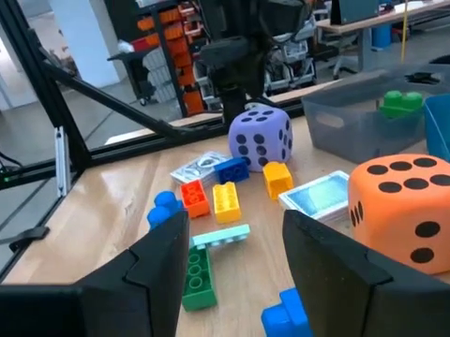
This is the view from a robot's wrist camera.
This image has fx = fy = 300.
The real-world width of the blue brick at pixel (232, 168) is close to 48 mm.
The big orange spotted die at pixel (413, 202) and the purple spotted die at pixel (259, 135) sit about 240 mm from each other.
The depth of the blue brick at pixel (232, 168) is 462 mm.
